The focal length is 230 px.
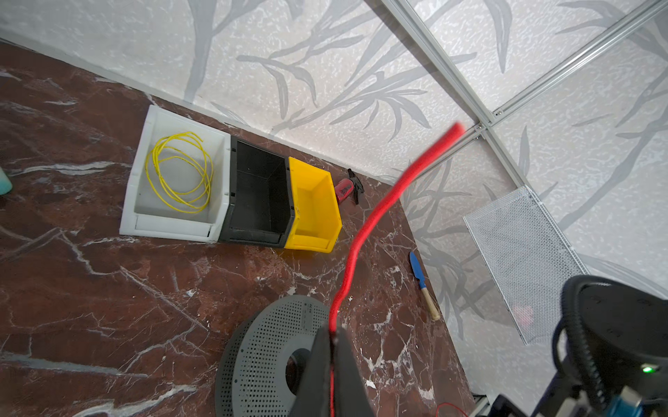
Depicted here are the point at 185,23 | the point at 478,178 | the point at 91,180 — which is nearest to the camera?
the point at 91,180

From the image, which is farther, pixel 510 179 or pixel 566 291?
pixel 510 179

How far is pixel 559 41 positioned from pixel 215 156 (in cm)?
89.5

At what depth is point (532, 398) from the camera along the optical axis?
644mm

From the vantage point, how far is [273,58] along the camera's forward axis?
0.496m

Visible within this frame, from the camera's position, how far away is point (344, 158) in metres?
0.825

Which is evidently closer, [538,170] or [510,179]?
[538,170]

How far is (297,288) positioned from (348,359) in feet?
1.366

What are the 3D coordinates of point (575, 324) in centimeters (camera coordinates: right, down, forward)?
(19.5, 8.8, 18.8)

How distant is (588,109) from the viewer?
0.640 m

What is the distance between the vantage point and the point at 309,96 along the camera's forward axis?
0.592 m

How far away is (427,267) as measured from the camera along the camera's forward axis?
911mm

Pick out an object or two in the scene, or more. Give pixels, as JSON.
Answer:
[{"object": "red cable", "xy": [352, 253]}]

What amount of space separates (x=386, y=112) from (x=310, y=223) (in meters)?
0.390

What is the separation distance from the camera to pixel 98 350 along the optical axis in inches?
10.57

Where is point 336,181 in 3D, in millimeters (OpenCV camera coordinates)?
(11, -75, 725)

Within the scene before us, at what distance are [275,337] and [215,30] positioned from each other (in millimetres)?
508

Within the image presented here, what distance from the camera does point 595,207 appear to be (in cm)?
60.5
